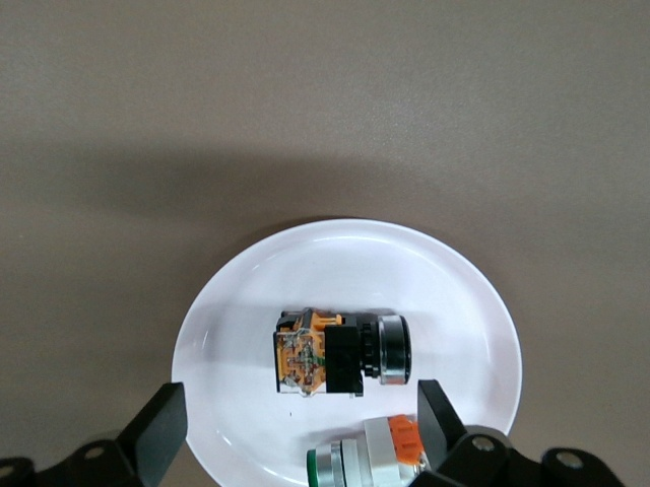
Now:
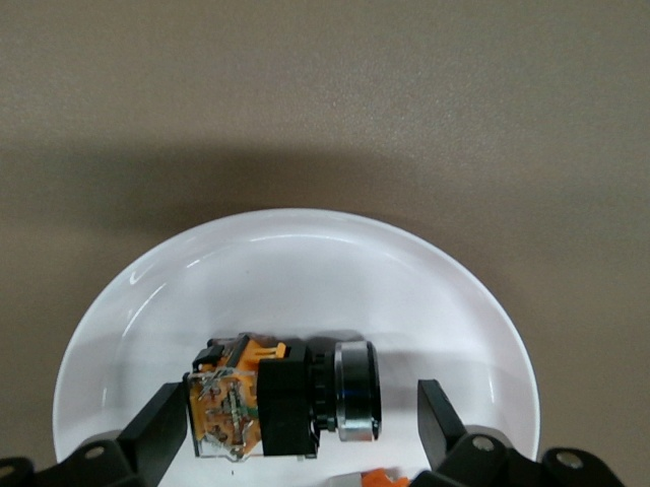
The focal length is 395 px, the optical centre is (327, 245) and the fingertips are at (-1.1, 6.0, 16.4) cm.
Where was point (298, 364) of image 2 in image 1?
[354, 329]
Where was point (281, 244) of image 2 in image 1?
[338, 243]
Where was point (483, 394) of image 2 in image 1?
[482, 358]
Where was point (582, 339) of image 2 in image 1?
[556, 322]
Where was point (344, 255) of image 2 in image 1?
[385, 253]
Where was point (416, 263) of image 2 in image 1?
[438, 260]
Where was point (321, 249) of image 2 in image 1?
[367, 247]
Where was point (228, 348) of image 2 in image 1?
[297, 317]
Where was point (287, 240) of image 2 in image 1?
[343, 241]
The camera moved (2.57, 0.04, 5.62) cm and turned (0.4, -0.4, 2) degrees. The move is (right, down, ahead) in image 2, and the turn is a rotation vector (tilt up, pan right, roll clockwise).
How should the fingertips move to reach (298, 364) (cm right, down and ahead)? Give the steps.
In image 1: (354, 329)
Lens distortion: small
Without the rotation = (354, 329) rotated by (-0.4, 0.4, -2) degrees = (360, 331)
Disparity in x = 360 - 298 = 62 px
Pixels from centre = 360 - 327 = 33 px
Depth = (focal length · move right - pixels from centre · move ahead) / disparity = (395 · 2.57 - 33 · 5.62) / 62 = (1015.15 - 185.46) / 62 = 829.69 / 62 = 13.4 cm
Right of the camera = (x - centre x) · depth / focal length = (298 - 327) · 13.4 / 395 = -1.0 cm
Down from the camera = (y - centre y) · depth / focal length = (364 - 245) · 13.4 / 395 = 4.0 cm
From the fingertips = (right, down, depth) - fingertips = (-1.0, 4.0, 13.4) - (-1.1, 6.0, 16.4) = (0.1, -2.0, -3.0) cm
Between the fingers? no
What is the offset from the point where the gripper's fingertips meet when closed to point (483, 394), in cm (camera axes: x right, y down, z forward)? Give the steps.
In image 1: (482, 358)
Lens distortion: small
Without the rotation = (482, 358) rotated by (-0.4, 0.4, -2) degrees = (489, 356)
Disparity in y = 356 - 394 = -38 px
Pixels from centre = 356 - 245 = 111 px
Depth = (focal length · move down - pixels from centre · move ahead) / disparity = (395 · 0.04 - 111 · 5.62) / (-38) = (15.8 - 623.82) / (-38) = -608.02 / (-38) = 16.0 cm
Right of the camera = (x - centre x) · depth / focal length = (483 - 327) · 16.0 / 395 = 6.3 cm
Down from the camera = (y - centre y) · depth / focal length = (394 - 245) · 16.0 / 395 = 6.0 cm
From the fingertips = (right, down, depth) - fingertips = (6.3, 6.0, 16.0) - (-1.1, 6.0, 16.4) = (7.4, 0.0, -0.4) cm
Between the fingers? no
